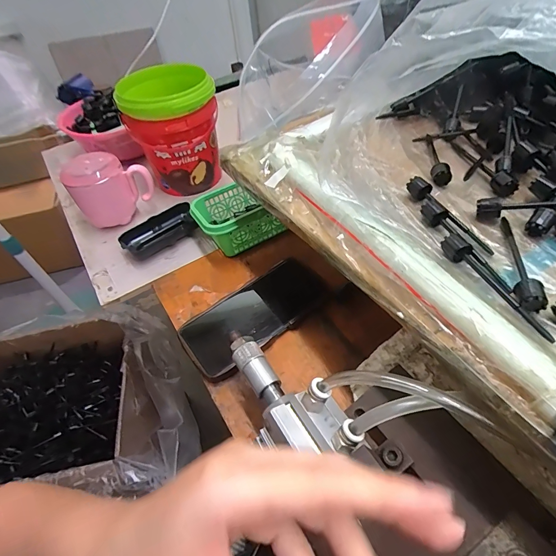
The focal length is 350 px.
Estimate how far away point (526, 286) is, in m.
0.219
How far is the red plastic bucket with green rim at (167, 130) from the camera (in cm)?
54.2
